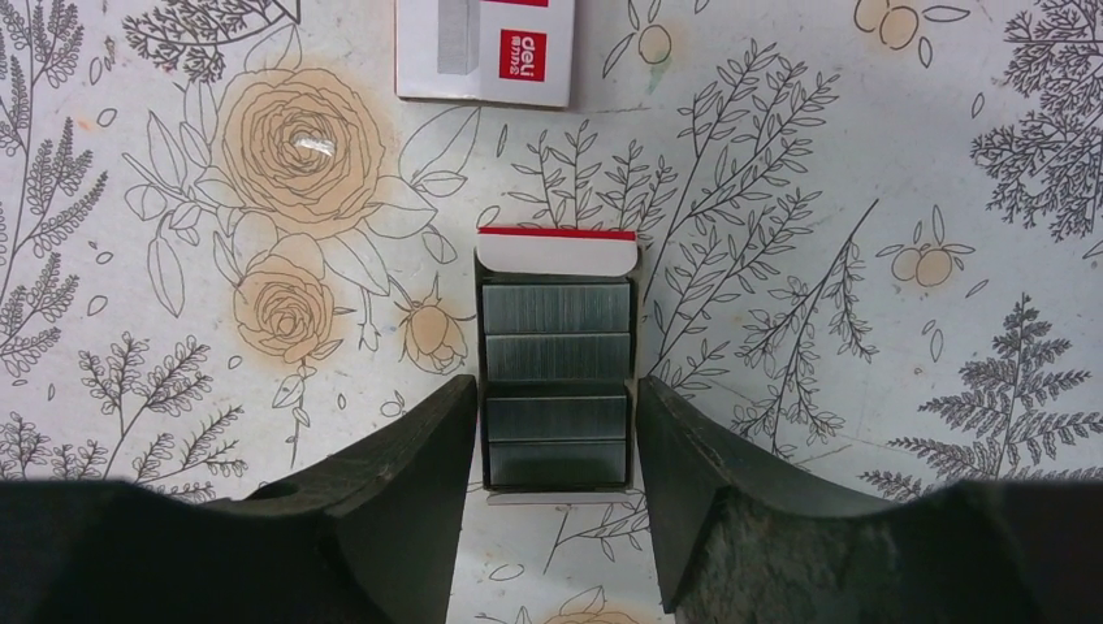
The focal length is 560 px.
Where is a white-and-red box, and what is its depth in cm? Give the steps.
Position in the image: (484, 51)
Endpoints: (396, 53), (571, 53)
Span in the image = 571 - 396 = 175 px
Real span ≈ 3.8 cm
Distance = focal length × real span / span in the image = 560 × 3.8 / 175 = 12.2 cm
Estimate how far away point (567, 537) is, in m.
0.165
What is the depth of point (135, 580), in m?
0.036
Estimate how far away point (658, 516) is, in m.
0.117
